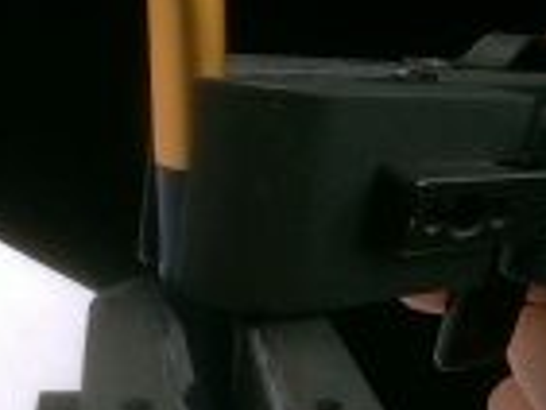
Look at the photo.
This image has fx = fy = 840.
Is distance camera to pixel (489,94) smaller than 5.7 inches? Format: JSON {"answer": true}
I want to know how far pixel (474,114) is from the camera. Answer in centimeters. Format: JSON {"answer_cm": 9.8}
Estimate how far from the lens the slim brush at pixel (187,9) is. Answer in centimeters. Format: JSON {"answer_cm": 8.8}
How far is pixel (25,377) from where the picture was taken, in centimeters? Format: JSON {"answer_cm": 36.1}
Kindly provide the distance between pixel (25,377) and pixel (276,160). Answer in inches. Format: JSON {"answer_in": 12.1}
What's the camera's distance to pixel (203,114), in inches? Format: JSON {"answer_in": 3.4}
